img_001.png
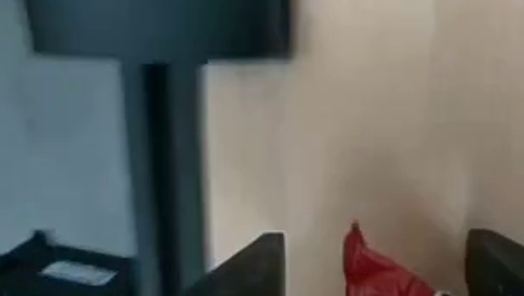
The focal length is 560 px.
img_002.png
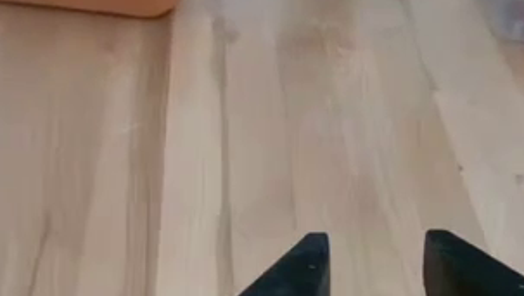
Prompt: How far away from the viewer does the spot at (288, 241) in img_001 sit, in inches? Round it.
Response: 5

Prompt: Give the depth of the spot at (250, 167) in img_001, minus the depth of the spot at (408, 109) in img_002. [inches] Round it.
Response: -14

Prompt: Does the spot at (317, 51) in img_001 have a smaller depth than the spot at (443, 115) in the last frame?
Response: Yes.

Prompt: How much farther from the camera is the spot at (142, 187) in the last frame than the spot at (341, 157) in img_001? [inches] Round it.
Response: 11

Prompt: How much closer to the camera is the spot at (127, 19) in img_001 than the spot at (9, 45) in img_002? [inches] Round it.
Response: 14

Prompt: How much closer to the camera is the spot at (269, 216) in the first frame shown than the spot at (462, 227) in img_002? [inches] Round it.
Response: 11

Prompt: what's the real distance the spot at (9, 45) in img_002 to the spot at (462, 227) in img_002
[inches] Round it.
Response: 15

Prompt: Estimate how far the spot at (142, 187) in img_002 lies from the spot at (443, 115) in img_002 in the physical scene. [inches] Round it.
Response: 10

